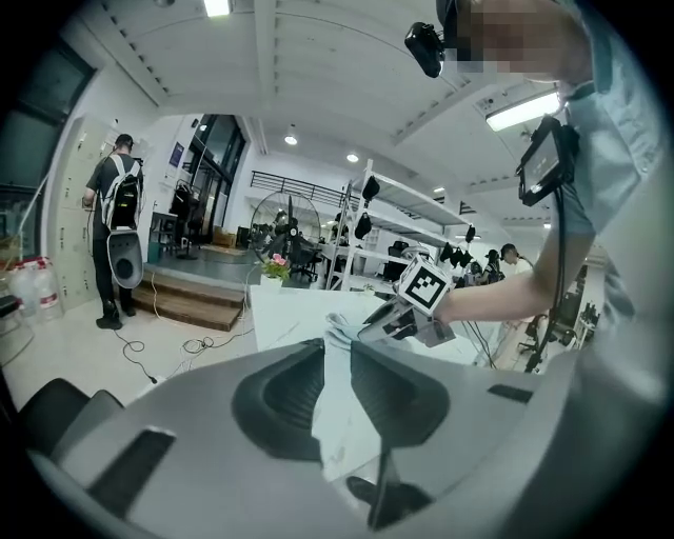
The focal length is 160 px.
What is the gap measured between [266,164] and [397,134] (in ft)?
20.993

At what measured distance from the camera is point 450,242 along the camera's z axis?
6.429ft

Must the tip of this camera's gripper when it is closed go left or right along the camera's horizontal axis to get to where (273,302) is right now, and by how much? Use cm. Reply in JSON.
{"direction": "left", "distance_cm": 23.2}

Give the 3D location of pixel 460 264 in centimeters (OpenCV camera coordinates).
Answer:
(189.4, -2.0, 206.9)

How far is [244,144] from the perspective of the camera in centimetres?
495.8

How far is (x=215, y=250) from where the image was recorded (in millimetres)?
3793

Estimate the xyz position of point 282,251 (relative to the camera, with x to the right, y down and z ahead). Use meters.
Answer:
(-0.535, -0.150, 1.535)

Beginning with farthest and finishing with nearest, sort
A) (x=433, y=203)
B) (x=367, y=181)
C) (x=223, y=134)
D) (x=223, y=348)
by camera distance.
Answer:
(x=223, y=134)
(x=433, y=203)
(x=367, y=181)
(x=223, y=348)

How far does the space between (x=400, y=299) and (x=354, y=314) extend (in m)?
0.348

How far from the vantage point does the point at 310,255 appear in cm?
171.0

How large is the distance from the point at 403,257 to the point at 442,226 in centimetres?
126.9

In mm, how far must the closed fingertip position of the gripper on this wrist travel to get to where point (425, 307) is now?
184

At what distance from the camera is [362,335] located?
0.297 metres

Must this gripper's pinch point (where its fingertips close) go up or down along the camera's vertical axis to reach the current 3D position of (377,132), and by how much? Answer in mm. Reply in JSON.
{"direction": "up", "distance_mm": 2106}

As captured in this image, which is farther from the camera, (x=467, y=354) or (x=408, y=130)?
(x=408, y=130)

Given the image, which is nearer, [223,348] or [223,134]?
[223,348]

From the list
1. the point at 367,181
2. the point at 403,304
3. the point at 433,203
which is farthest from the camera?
the point at 433,203

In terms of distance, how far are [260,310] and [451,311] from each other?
492 millimetres

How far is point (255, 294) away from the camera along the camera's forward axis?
0.568 meters

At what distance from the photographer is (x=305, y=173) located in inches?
260.00

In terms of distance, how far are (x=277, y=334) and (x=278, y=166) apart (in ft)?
26.050

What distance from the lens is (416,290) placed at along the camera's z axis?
0.783 ft

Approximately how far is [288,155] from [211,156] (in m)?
3.858

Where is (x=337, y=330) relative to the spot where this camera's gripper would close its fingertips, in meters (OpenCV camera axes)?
(-0.005, 0.131, 0.328)

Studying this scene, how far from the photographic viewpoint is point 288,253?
1.562m

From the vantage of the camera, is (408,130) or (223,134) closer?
(408,130)

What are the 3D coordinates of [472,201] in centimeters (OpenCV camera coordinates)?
(303.2, -144.4, 277.2)
